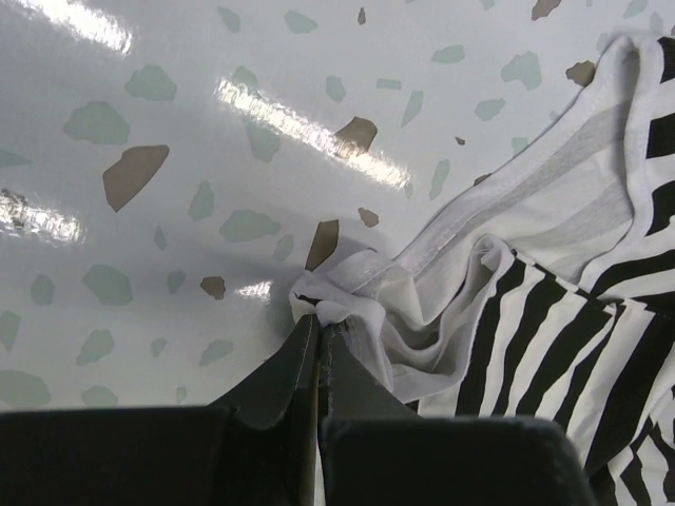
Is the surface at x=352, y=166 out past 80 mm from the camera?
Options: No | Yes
Yes
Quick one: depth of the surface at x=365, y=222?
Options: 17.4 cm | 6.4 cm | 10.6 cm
17.4 cm
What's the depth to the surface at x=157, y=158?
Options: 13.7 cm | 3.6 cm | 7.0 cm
13.7 cm
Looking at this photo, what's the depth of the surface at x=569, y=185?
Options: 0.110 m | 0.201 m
0.201 m
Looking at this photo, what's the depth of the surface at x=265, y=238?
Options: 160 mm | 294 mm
160 mm
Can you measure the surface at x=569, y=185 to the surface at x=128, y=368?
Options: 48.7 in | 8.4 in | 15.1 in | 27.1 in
8.4 in
